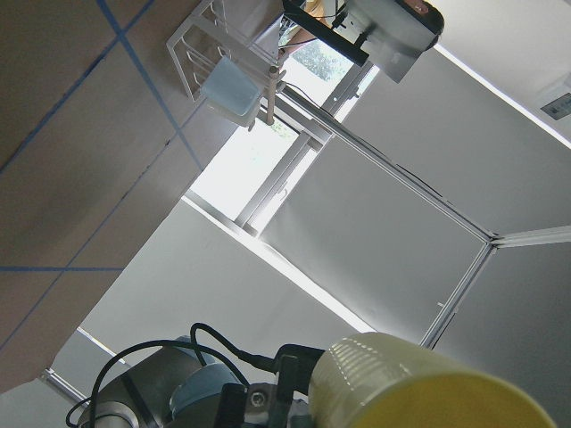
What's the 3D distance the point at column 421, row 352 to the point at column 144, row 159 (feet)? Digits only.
2.7
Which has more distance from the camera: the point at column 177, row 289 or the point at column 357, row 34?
point at column 177, row 289
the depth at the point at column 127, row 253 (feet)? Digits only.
4.0
